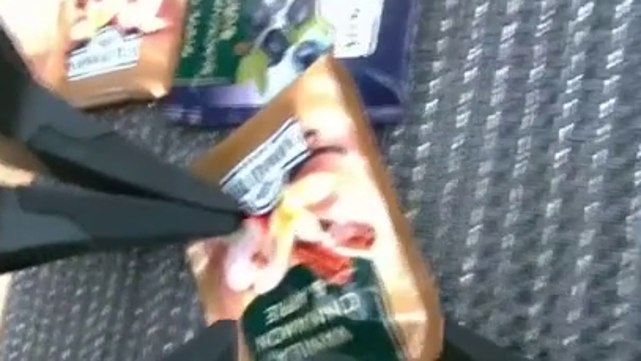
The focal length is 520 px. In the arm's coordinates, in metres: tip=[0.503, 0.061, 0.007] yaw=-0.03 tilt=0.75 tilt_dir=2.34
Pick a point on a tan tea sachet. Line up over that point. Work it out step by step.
Tan tea sachet: pixel (318, 276)
Spot straight below the gripper: (345, 338)
Offset right in the picture ~ -0.006 m
Offset up in the picture ~ 0.014 m
Picture right, in the arm's axes = (cos(yaw), sin(yaw)) = (cos(-0.03), sin(-0.03)) = (1.000, -0.030)
Picture up, in the arm's axes = (-sin(yaw), cos(yaw)) = (0.030, 1.000)
Move = offset right * picture right + offset up * picture up = -0.006 * (1.000, -0.030) + 0.014 * (0.030, 1.000) = (-0.006, 0.014) m
Target = tip + move = (0.503, 0.061) + (-0.006, 0.014) = (0.497, 0.075) m
Length of the move = sqrt((-0.006)**2 + 0.014**2) = 0.015 m
Lined up before the move (within 0.02 m)? 0.015 < 0.02, so yes
